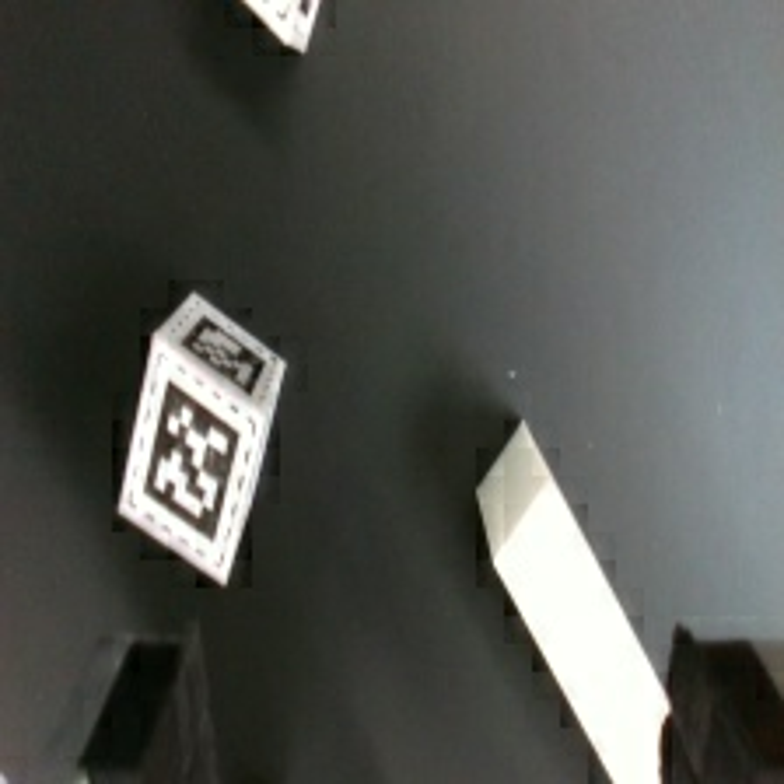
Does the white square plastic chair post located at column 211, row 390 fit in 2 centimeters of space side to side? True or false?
false

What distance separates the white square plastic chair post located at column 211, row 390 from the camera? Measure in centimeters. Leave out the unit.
14.6

